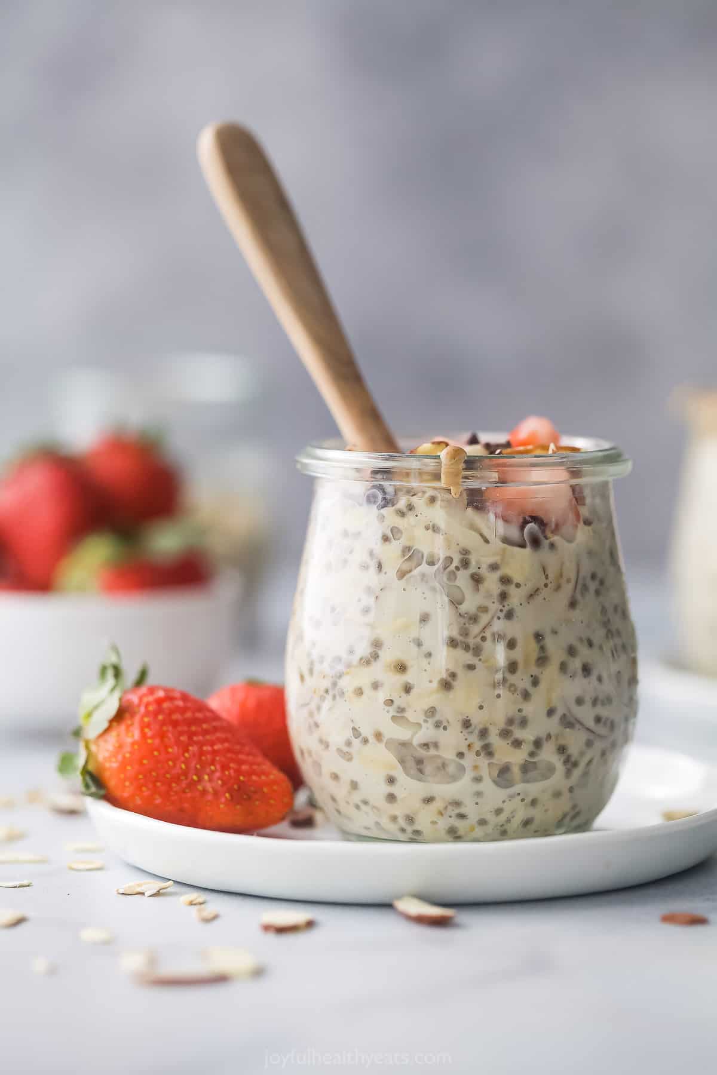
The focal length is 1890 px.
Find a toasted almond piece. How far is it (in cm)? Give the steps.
Location: (181, 978)
Endpoints: (137, 979), (230, 977)
Span in the image = √((230 - 137)² + (979 - 977)²) = 93 px
Actual span ≈ 1.6 cm
Distance = focal length × actual span / span in the image = 1890 × 1.6 / 93 = 32.5 cm
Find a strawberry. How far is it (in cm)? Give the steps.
Location: (172, 757)
Endpoints: (82, 714), (286, 813)
Span in the image = √((286 - 82)² + (813 - 714)²) = 227 px
Actual span ≈ 4.6 cm
Distance = focal length × actual span / span in the image = 1890 × 4.6 / 227 = 38.3 cm
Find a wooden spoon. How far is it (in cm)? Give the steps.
Location: (288, 279)
Endpoints: (214, 123), (375, 450)
Span in the image = √((375 - 214)² + (450 - 123)²) = 364 px
Actual span ≈ 7.7 cm
Distance = focal length × actual span / span in the image = 1890 × 7.7 / 364 = 40.0 cm
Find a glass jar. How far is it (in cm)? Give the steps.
Location: (460, 643)
Endpoints: (454, 839), (486, 433)
Span in the image = √((486 - 454)² + (839 - 433)²) = 407 px
Actual span ≈ 7.9 cm
Distance = focal length × actual span / span in the image = 1890 × 7.9 / 407 = 36.7 cm
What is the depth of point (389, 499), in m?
0.37
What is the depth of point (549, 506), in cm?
36.8
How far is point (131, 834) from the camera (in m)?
0.37
